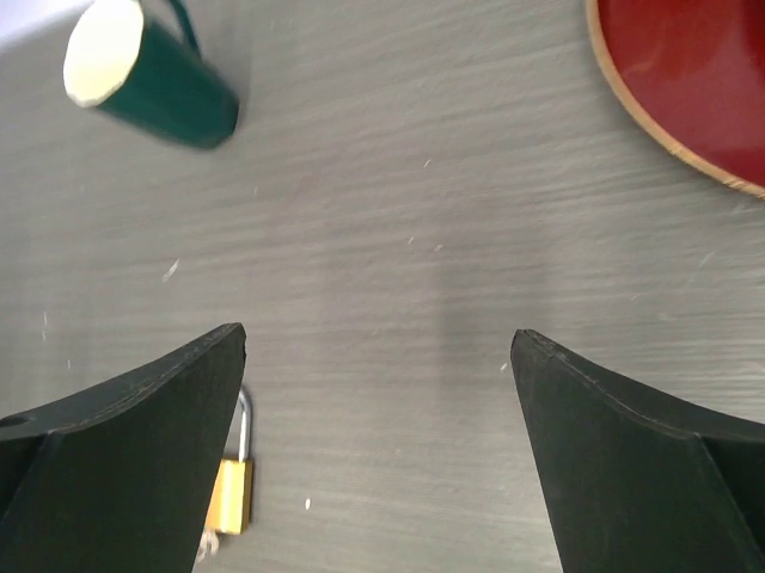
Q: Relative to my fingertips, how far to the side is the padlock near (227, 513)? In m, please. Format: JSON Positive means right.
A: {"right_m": -0.112}
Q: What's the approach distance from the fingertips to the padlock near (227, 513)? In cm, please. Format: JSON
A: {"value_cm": 0.8}
